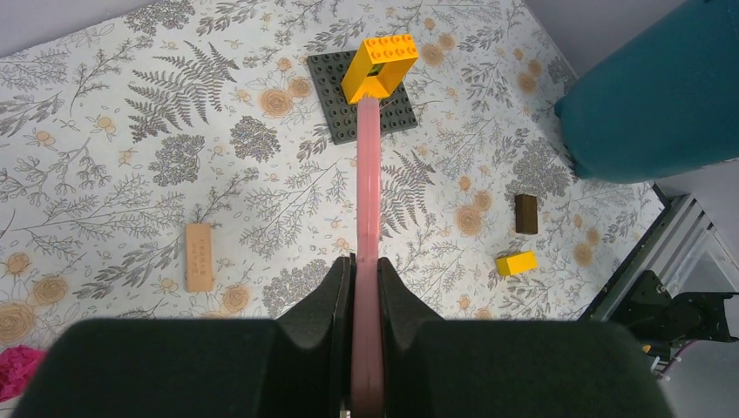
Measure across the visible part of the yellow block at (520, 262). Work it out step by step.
True span ≈ 5.7 cm
Edges: (498, 268), (535, 259)
Span in pixels = sqrt((535 - 498)^2 + (268 - 259)^2) = 38 px
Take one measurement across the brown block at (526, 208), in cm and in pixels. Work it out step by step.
True span ≈ 5.9 cm
Edges: (526, 195), (526, 233)
Span in pixels = 233 - 195 = 38 px
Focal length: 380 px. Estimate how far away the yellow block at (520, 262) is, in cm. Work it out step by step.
Depth = focal length * true span / span in pixels = 380 * 5.7 / 38 = 57.0 cm
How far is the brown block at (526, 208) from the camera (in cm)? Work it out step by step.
Depth = focal length * true span / span in pixels = 380 * 5.9 / 38 = 59.0 cm
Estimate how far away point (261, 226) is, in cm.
45.1
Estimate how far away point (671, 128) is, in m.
0.473
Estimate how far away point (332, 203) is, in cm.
48.7
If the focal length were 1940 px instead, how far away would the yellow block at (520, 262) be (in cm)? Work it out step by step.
Depth = focal length * true span / span in pixels = 1940 * 5.7 / 38 = 291.0 cm
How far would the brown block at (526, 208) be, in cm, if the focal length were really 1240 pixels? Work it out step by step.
Depth = focal length * true span / span in pixels = 1240 * 5.9 / 38 = 192.5 cm
